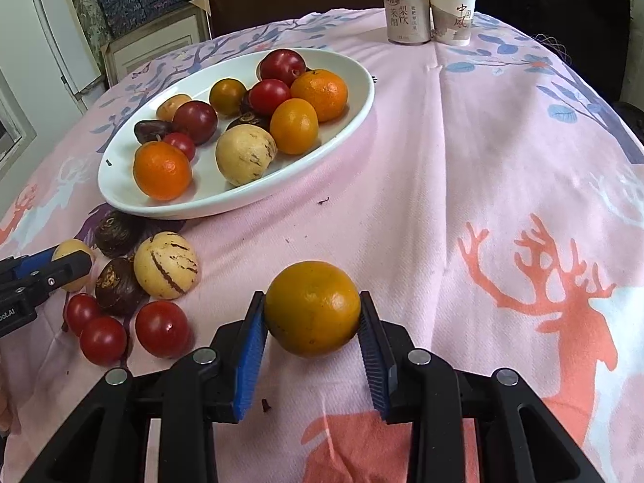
Q: If I'm looking through this camera, how far away is the white oval plate? I need it in centimetres.
A: 17.0 cm.
Q: Tell me the distance between the paper cup at (452, 15) and the white oval plate at (214, 210). I need it in centimetres.
A: 38.6 cm.
Q: Need the farther of the can and the greenish orange from the camera.
A: The can.
Q: So how far away from us is the yellow fruit in this picture? I need it in centimetres.
A: 16.4 cm.
Q: Give the depth of the paper cup relative to the camera. I need it in centimetres.
A: 30.0 cm.
